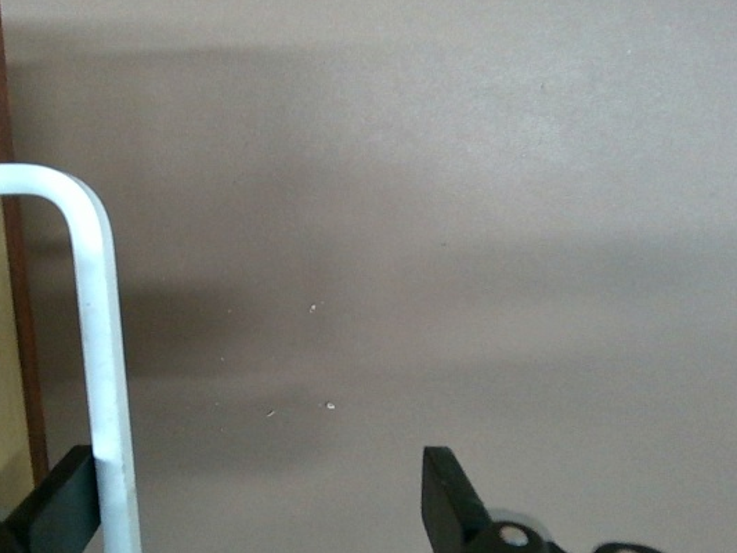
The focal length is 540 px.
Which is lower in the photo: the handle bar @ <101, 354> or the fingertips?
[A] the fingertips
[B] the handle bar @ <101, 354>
[A] the fingertips

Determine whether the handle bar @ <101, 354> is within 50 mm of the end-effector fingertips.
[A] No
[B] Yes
[A] No

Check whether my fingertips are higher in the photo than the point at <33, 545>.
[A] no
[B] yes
[B] yes

